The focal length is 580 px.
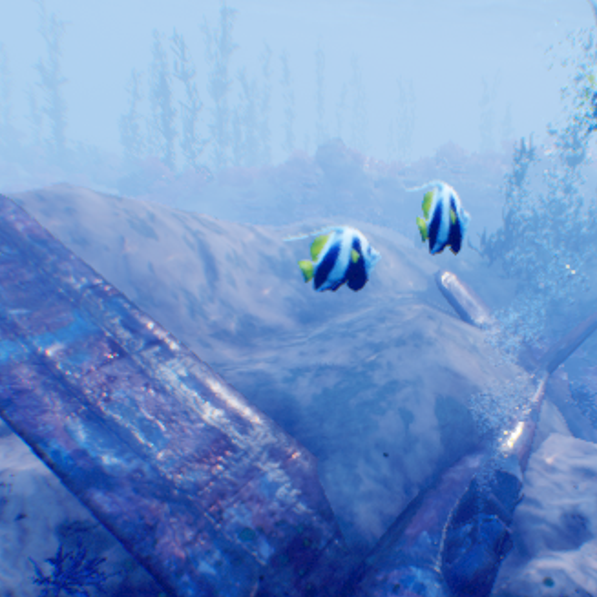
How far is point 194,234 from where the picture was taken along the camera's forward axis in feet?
36.4

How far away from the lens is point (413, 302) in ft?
33.5

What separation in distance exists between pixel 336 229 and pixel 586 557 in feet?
16.2

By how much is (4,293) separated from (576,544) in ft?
22.7

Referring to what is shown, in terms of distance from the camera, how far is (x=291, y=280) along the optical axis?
38.4ft

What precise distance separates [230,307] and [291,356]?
2.11 metres

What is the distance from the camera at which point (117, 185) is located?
94.5 ft

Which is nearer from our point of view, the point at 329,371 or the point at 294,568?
the point at 294,568

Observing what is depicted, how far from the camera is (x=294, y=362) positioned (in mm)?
8663

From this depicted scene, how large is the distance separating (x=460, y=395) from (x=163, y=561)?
4490 mm

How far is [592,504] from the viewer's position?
6750 millimetres

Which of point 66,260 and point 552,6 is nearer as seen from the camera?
point 66,260

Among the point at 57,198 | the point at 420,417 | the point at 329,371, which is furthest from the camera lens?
the point at 57,198

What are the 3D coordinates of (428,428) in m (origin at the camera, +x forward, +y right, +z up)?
(7.58, 1.77, -1.77)

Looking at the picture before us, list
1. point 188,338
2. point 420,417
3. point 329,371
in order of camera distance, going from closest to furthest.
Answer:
point 420,417
point 329,371
point 188,338

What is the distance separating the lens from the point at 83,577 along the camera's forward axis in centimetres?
560

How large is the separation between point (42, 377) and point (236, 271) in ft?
18.2

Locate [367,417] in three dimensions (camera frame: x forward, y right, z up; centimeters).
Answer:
(758, 95, -160)

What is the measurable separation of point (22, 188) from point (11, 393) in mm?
23196

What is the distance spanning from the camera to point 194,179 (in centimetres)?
2748

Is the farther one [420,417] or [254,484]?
[420,417]

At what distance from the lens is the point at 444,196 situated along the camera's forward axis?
406cm

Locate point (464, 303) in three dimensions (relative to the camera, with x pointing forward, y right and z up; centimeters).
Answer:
(1029, 304, -12)
